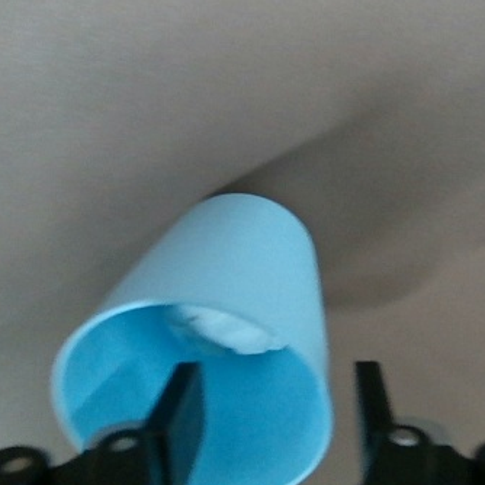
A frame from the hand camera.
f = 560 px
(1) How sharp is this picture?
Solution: Slightly blurry and grainy
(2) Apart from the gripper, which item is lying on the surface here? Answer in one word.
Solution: Cup
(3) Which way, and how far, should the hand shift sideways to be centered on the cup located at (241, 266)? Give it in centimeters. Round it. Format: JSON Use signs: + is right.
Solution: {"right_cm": -1}
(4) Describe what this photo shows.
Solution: A light blue cup lies on its side on a plain greyish surface, with its open end facing the camera and something pale inside it. Two black gripper fingers reach in from the bottom edge, one of them overlapping the cup's opening. A dark shadow stretches across the surface behind the cup.
